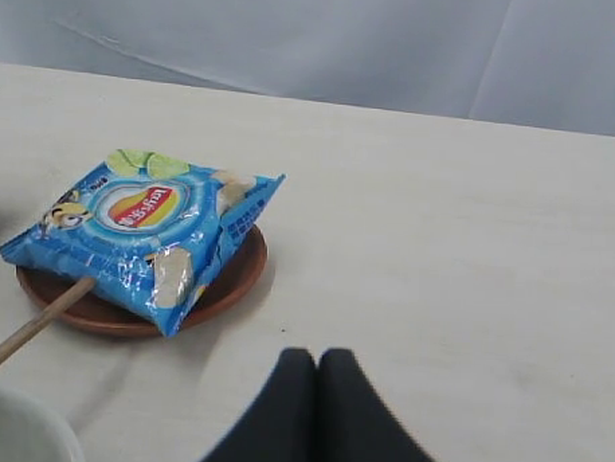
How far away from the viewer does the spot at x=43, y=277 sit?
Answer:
40.7 cm.
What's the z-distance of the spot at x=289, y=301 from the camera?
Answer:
42.7 cm.
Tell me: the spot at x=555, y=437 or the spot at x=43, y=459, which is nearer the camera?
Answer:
The spot at x=43, y=459.
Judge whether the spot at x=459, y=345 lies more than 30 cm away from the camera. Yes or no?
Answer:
Yes.
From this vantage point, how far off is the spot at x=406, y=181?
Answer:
58.2 cm.
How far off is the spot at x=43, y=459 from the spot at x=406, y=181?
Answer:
39.3 cm.
